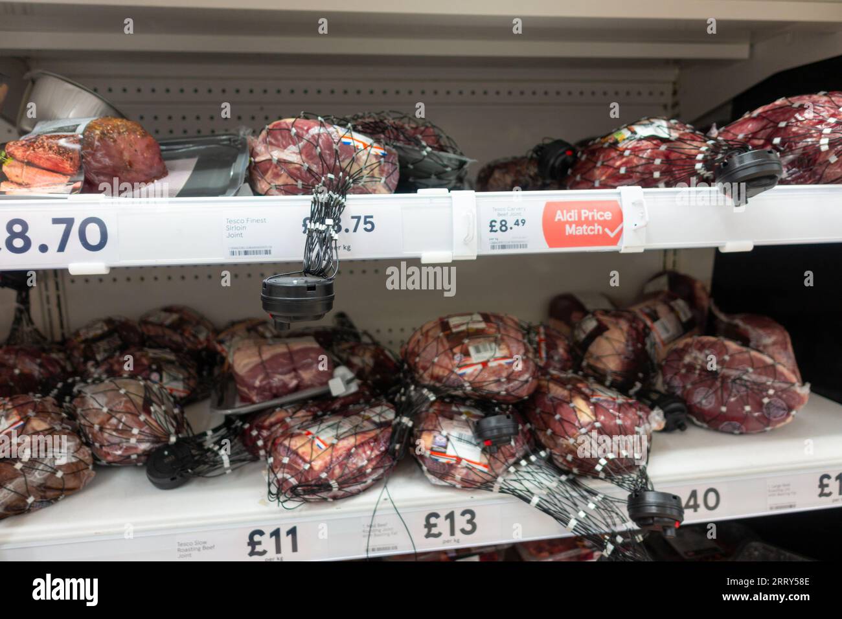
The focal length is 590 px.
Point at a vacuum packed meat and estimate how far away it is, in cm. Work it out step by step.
Position in the image: (732, 385)
Opposite edges: (662, 363), (800, 406)
Span in pixels = √((800 - 662)² + (406 - 363)²) = 145 px
Physical span ≈ 16.4 cm
Distance from the camera = focal length × physical span / span in pixels = 590 × 16.4 / 145 = 66.7 cm
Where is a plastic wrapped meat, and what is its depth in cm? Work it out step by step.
Position in the image: (648, 157)
Opposite edges: (570, 170), (730, 146)
Span in pixels = √((730 - 570)² + (170 - 146)²) = 162 px
Physical span ≈ 15.5 cm
Distance from the camera = focal length × physical span / span in pixels = 590 × 15.5 / 162 = 56.5 cm
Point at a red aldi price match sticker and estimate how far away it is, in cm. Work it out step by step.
Position in the image: (583, 223)
Opposite edges: (541, 225), (622, 223)
Span in pixels = √((622 - 541)² + (225 - 223)²) = 81 px
Physical span ≈ 6.8 cm
Distance from the camera = focal length × physical span / span in pixels = 590 × 6.8 / 81 = 49.5 cm
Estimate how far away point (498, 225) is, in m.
0.491
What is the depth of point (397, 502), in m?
0.565
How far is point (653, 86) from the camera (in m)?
0.842
